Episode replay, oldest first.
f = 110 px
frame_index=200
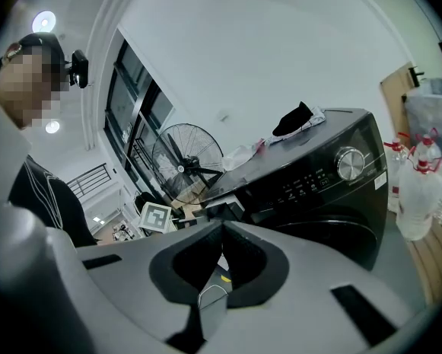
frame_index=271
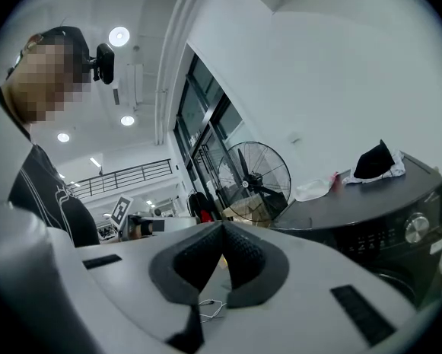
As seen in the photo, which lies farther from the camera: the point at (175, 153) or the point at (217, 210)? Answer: The more distant is the point at (175, 153).
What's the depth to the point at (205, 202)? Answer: The point at (205, 202) sits about 11.6 feet away.
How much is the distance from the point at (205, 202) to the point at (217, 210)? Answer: Around 1.5 feet.
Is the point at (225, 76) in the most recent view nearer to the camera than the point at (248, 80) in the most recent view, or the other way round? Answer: Pretty sure it's the point at (248, 80) in the most recent view.
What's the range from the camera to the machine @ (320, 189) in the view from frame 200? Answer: 0.7 feet.
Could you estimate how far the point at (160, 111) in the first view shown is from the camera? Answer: Somewhere near 5.9 feet.
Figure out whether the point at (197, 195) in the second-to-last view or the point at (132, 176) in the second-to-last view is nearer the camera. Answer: The closer one is the point at (197, 195) in the second-to-last view.
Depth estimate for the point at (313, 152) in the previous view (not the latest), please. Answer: I'd say 0.6 feet.
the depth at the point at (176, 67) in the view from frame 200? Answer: Depth: 2.9 feet.
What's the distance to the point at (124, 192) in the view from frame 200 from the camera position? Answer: The point at (124, 192) in the view from frame 200 sits about 12.6 feet away.
